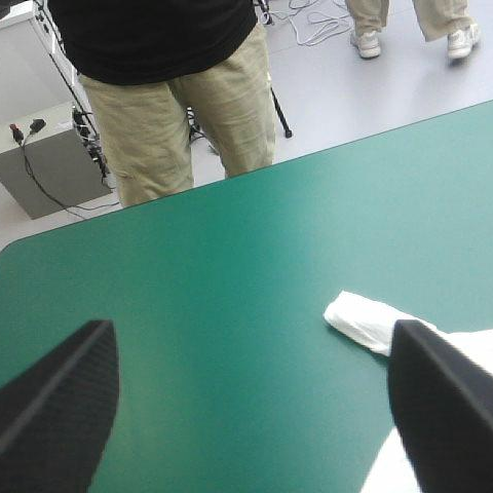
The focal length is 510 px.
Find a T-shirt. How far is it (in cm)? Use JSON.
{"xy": [119, 41], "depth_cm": 81.6}
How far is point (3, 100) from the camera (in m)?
2.03
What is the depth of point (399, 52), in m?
2.17
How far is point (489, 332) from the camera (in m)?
0.49
